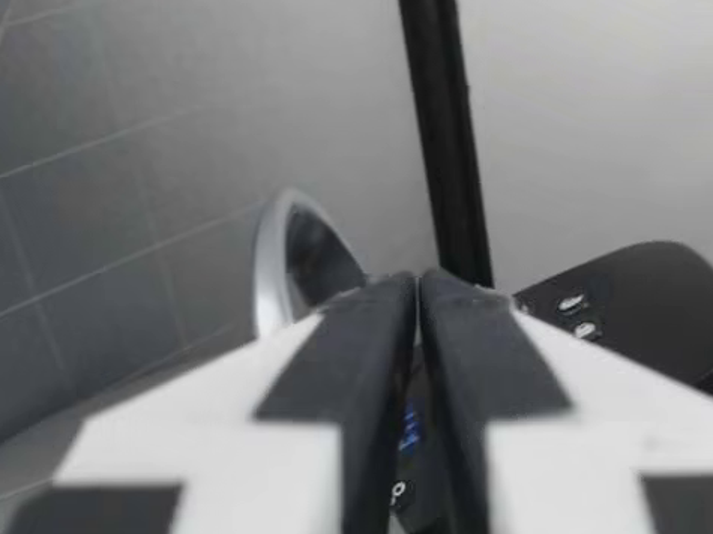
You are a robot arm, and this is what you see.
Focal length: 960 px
### So how far away from us is the spot at column 436, row 192 in this picture (centimetres)? No need to be exact. Write numbers in words.
Forty-six centimetres

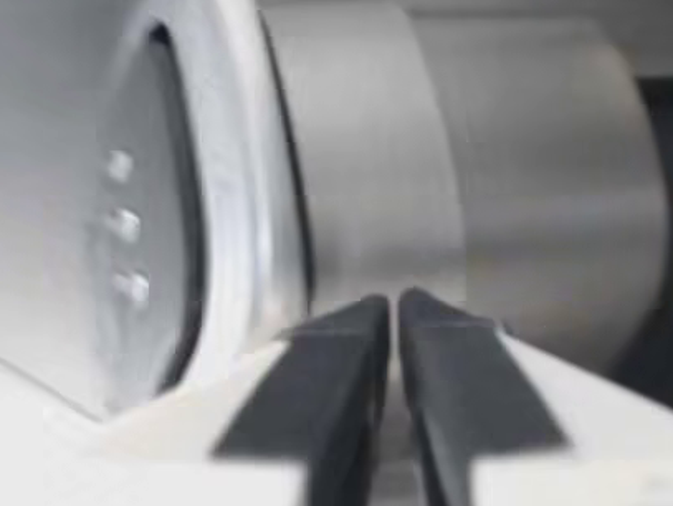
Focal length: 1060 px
### So how far away from us is the spot at column 614, row 105 in this picture (centimetres)? No need to be exact. Write numbers in words.
Twenty-two centimetres

